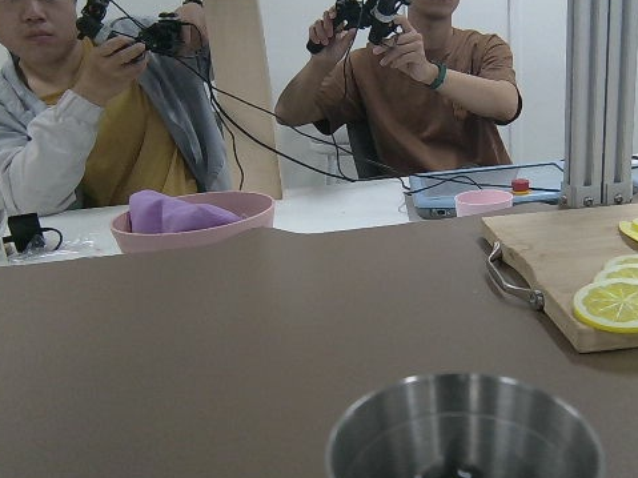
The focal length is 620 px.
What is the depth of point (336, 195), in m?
1.197
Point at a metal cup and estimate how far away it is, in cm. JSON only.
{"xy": [476, 465], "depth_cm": 23.3}
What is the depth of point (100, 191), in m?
1.370
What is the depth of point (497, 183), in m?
1.074
